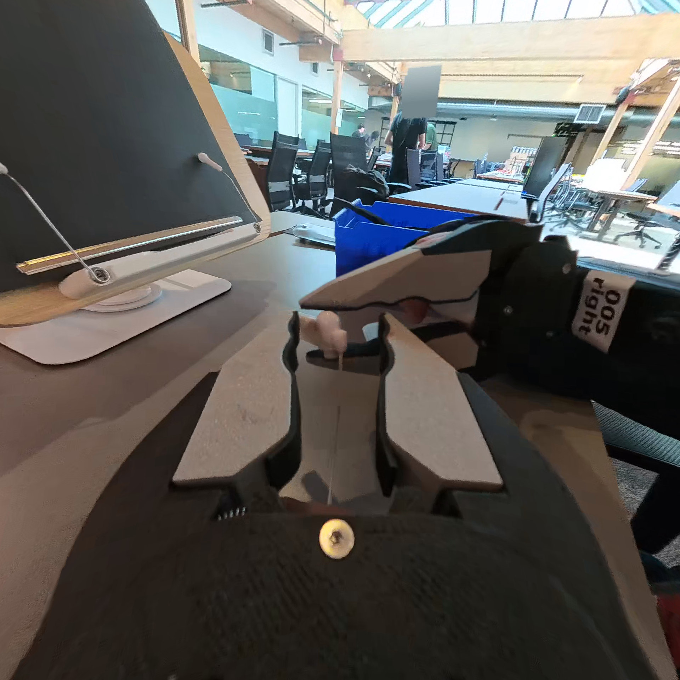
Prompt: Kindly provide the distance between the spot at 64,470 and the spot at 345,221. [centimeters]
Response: I get 43.0 centimeters.

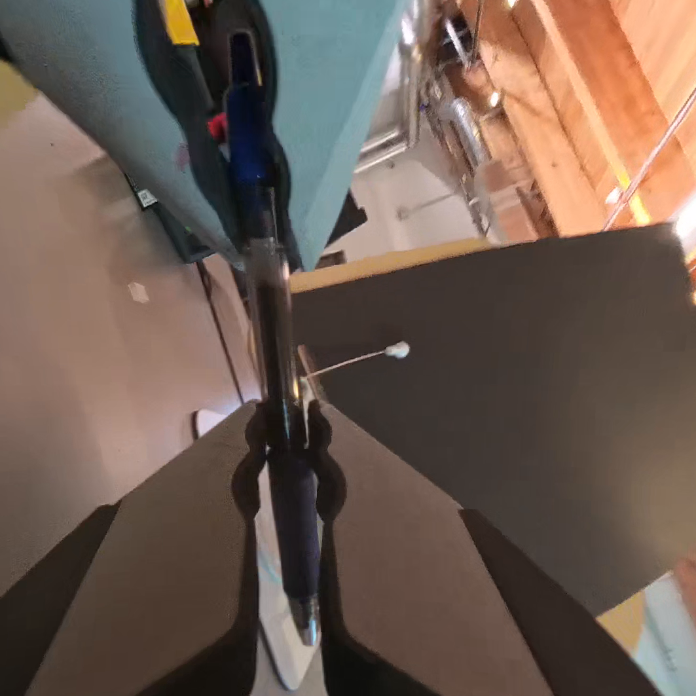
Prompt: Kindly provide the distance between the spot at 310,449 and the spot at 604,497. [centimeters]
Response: I get 37.6 centimeters.

